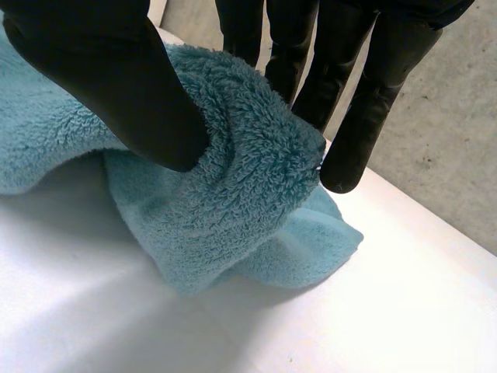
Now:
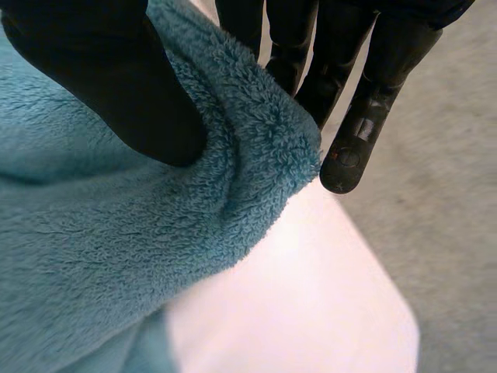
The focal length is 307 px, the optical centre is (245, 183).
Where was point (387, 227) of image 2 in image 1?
out of view
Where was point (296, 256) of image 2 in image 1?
[482, 313]
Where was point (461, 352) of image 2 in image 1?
out of view
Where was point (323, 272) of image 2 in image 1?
out of view
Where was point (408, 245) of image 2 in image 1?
out of view
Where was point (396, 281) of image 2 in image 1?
out of view
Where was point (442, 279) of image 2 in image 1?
out of view
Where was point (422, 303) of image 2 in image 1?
out of view
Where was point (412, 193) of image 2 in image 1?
out of view
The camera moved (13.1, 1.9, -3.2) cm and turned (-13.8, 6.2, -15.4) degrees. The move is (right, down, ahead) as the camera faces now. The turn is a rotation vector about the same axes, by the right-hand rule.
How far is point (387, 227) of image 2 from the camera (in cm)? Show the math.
Same point in image 1: out of view, so can't triangulate
Depth ≈ 61.7 cm
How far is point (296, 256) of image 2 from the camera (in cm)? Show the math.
Same point in image 1: (482, 313)
Lens distortion: small
Without the rotation = (482, 313) rotated by (13.8, -6.2, 15.4) degrees = (390, 272)
Disparity in x = 390 − 296 = 94 px
Pixels from centre = 390 − 245 = 145 px
Depth = (focal length × move right − pixels from centre × move ahead) ÷ disparity = (307 × 13.1 − 145 × (-3.2)) ÷ 94 = (4021.7 − (-464)) ÷ 94 = 4485.7 ÷ 94 = 47.7 cm
